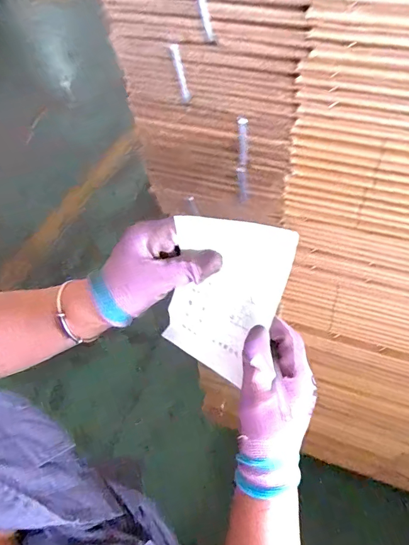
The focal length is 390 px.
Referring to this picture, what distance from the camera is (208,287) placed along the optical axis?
0.359 m

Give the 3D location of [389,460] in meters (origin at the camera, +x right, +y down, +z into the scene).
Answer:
(0.458, 0.466, 0.936)

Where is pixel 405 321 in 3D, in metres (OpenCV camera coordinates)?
(0.294, 0.073, 0.559)

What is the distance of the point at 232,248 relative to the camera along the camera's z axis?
333mm

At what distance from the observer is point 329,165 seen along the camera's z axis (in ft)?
1.303

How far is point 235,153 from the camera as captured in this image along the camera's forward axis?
1.417 ft

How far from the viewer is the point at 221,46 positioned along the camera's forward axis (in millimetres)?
341

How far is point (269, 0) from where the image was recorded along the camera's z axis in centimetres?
29.6

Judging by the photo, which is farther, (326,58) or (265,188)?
(265,188)

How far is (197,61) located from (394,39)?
164mm

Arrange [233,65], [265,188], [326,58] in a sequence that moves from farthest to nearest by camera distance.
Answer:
1. [265,188]
2. [233,65]
3. [326,58]

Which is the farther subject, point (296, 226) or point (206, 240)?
point (296, 226)

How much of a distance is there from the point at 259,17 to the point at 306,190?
0.580 ft

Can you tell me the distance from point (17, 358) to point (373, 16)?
432 millimetres

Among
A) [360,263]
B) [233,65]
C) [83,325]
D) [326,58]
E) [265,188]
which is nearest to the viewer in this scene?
[326,58]

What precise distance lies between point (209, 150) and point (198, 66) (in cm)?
9.3

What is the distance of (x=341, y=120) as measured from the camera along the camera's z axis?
0.361 meters

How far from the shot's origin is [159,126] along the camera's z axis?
44.2 centimetres

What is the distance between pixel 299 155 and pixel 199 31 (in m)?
0.144

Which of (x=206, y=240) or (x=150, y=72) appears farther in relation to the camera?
(x=150, y=72)

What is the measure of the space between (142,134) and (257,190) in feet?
0.479

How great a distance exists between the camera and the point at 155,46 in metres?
0.367

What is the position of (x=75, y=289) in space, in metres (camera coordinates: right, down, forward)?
(-0.124, 0.017, 0.388)
